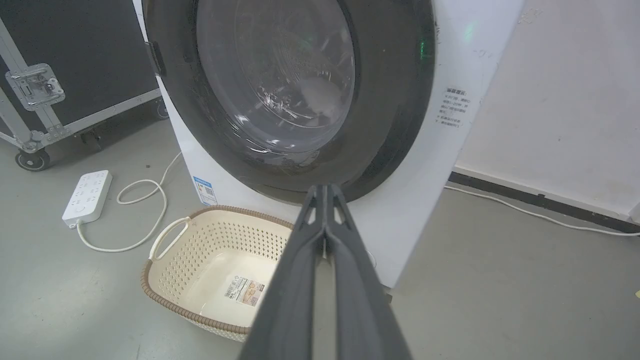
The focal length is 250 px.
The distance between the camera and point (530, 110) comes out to 69.0 cm.
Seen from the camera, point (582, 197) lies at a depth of 74.2 cm.
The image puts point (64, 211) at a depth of 73.2 cm.
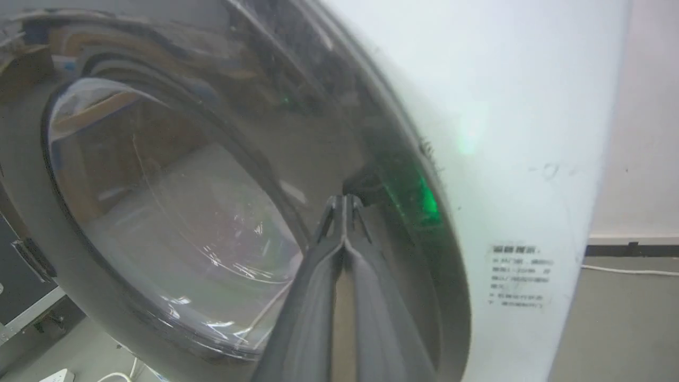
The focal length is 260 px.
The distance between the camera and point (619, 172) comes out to 56.8 cm.
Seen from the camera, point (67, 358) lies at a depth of 73.6 cm.
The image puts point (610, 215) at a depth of 61.6 cm.
